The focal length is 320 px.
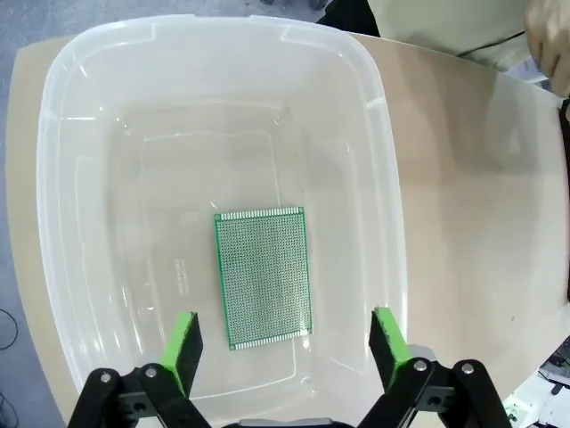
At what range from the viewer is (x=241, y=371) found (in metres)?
0.27

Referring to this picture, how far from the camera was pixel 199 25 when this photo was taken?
6.14 inches

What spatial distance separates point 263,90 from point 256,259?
0.455 feet

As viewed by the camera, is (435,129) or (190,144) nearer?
(190,144)

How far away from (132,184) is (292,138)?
0.14 meters

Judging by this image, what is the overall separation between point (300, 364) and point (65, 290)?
221 millimetres

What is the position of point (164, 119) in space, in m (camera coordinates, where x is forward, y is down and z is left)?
(0.239, -0.079, 0.097)

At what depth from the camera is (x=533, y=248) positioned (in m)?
0.43

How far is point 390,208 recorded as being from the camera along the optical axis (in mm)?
199

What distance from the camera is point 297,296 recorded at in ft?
0.92

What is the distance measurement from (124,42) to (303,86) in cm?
13.4

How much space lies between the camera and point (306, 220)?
0.28 m

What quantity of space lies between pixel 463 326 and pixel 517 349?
0.710 ft

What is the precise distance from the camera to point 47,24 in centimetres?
83.0

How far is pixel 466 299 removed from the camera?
367 mm

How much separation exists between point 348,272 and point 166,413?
190 millimetres

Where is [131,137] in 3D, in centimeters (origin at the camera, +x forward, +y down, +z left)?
(23.1, -6.4, 12.2)

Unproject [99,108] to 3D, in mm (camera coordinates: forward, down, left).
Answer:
(196, -79, 134)

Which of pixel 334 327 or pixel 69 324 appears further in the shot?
pixel 334 327

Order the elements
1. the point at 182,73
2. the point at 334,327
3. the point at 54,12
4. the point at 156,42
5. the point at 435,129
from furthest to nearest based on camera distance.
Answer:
the point at 54,12, the point at 435,129, the point at 334,327, the point at 182,73, the point at 156,42

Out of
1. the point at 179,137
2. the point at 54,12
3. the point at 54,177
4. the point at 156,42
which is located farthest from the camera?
the point at 54,12

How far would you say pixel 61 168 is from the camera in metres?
0.15

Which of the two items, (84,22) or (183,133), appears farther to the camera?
(84,22)
